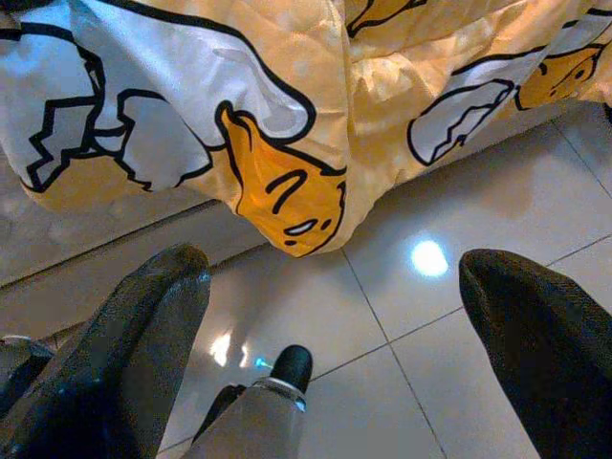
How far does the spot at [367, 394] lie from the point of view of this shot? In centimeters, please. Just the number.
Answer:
64.7
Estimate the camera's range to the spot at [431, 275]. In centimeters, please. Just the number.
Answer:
70.8
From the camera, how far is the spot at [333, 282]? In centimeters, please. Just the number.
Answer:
69.6
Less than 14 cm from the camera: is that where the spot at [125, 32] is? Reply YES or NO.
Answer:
NO
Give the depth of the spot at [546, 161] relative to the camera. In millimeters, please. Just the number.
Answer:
807
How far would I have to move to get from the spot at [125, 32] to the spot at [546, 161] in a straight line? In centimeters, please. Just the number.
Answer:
83.9
